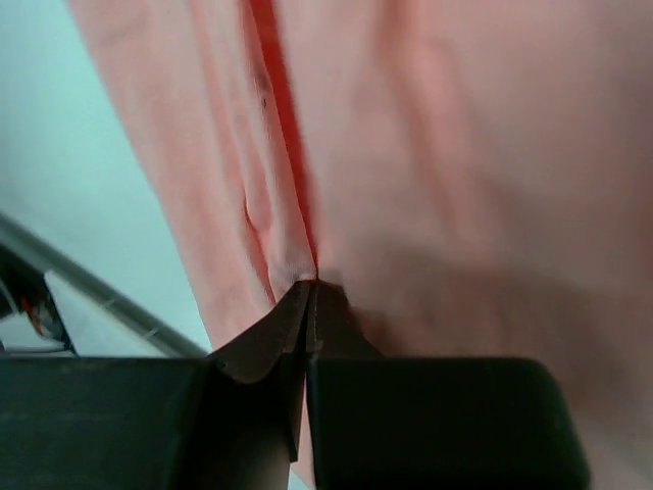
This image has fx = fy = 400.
Input: What is the distance between the camera and the point at column 119, row 141 (mm)?
Output: 193 millimeters
Input: What is the distance between the camera and the point at column 189, row 50 (mm)?
Output: 148 millimeters
Input: What is the distance between the camera and the point at column 350, row 167 (mm)?
Output: 132 millimeters
Input: What is the distance between the camera and the point at column 345, row 204 (mm)?
Output: 139 millimeters
